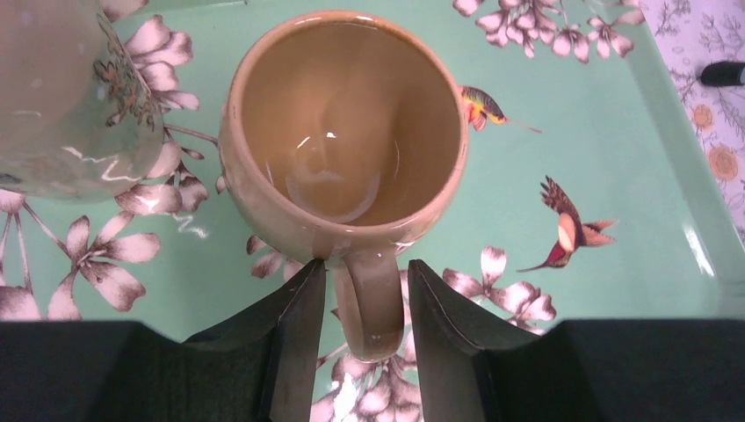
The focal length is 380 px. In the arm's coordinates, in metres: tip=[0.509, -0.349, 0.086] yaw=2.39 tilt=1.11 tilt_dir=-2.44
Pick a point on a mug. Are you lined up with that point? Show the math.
Mug: at (345, 129)
Spot straight below the gripper: (368, 262)
Error right in the picture: about -0.009 m
Error up in the picture: about 0.062 m
Picture right, in the arm's axes = (cos(yaw), sin(yaw)) = (cos(2.39), sin(2.39)) = (-0.731, 0.683)
Picture up, in the arm's axes = (-sin(yaw), cos(yaw)) = (-0.683, -0.731)
Move = error right * picture right + error up * picture up = -0.009 * (-0.731, 0.683) + 0.062 * (-0.683, -0.731) = (-0.036, -0.051) m
Target = tip + move = (0.509, -0.349) + (-0.036, -0.051) = (0.473, -0.400) m
Length of the move = sqrt((-0.036)^2 + (-0.051)^2) = 0.062 m
Lined up (within 0.02 m)? 0.062 >= 0.02, so no
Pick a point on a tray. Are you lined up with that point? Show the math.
Tray: at (174, 264)
Spot straight below the gripper: (368, 262)
Error right in the picture: about -0.088 m
Error up in the picture: about 0.003 m
Picture right, in the arm's axes = (cos(yaw), sin(yaw)) = (cos(2.39), sin(2.39)) = (-0.731, 0.683)
Picture up, in the arm's axes = (-sin(yaw), cos(yaw)) = (-0.683, -0.731)
Move = error right * picture right + error up * picture up = -0.088 * (-0.731, 0.683) + 0.003 * (-0.683, -0.731) = (0.062, -0.062) m
Target = tip + move = (0.509, -0.349) + (0.062, -0.062) = (0.571, -0.411) m
Length of the move = sqrt(0.062^2 + (-0.062)^2) = 0.088 m
Lined up (within 0.02 m)? 0.088 >= 0.02, so no
